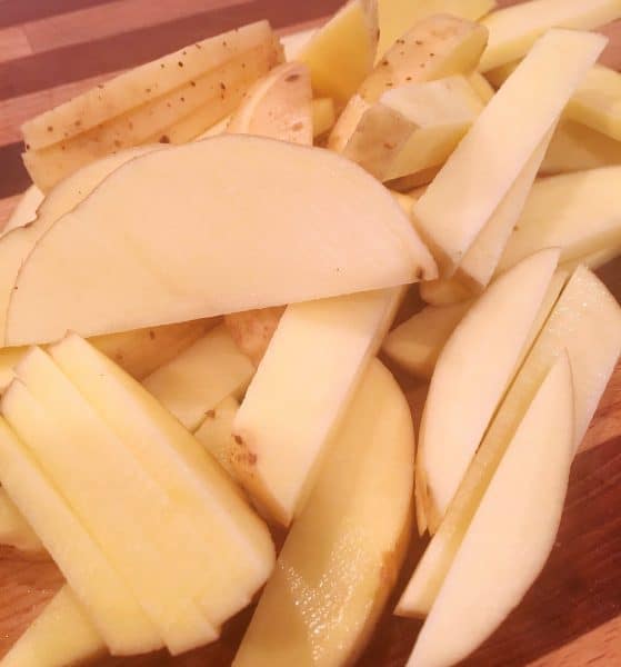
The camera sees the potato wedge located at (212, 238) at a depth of 26 cm.
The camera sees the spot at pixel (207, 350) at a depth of 27 cm.
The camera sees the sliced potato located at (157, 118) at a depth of 30 cm.
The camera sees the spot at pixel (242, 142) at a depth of 26 cm.
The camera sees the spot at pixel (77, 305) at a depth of 26 cm.
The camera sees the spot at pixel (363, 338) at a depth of 25 cm.
